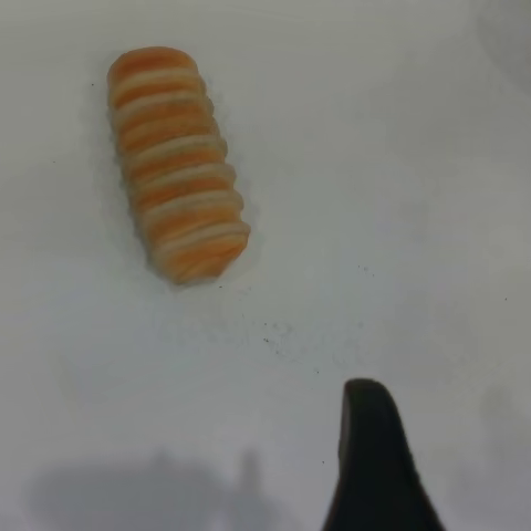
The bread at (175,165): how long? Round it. Roughly 5in
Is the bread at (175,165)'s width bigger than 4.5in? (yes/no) No
